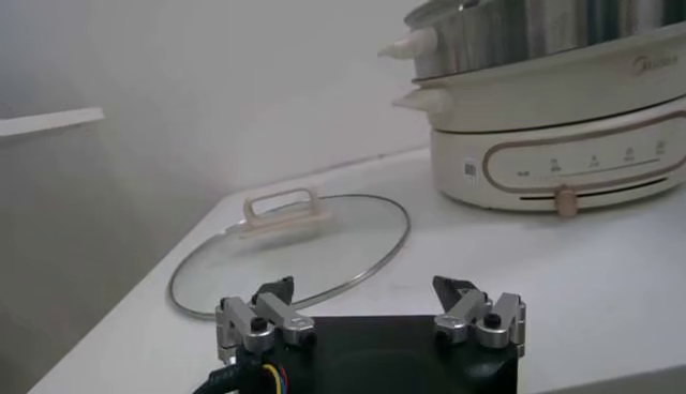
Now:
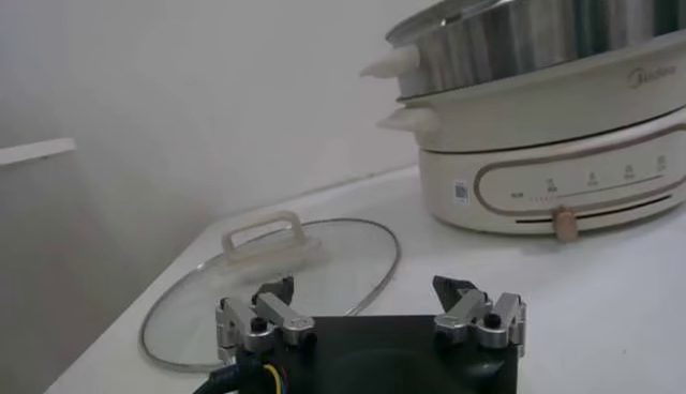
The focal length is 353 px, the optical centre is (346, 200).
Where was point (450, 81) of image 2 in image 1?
[465, 64]
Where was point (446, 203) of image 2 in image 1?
[455, 181]
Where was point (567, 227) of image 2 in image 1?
[568, 205]
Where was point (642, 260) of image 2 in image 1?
[634, 236]
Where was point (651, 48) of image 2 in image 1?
[658, 37]
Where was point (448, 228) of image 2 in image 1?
[456, 205]
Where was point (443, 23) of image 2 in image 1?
[460, 7]
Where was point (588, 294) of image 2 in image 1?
[581, 264]
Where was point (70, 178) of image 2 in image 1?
[95, 147]
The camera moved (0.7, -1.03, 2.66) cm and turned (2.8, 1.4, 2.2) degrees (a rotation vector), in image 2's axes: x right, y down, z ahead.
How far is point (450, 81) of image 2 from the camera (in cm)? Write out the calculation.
In image 1: (465, 64)
Lens distortion: small
Corrected for the turn = (465, 64) rotated by (-2.8, -1.4, -2.2) degrees = (449, 80)
Shift in x = 449 - 450 = -1 px, too small to triangulate
Depth ≈ 31.4 cm
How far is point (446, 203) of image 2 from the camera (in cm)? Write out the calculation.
In image 1: (455, 181)
Lens distortion: small
Corrected for the turn = (455, 181) rotated by (-2.8, -1.4, -2.2) degrees = (445, 194)
Shift in y = 194 - 203 = -9 px, too small to triangulate
Depth ≈ 37.8 cm
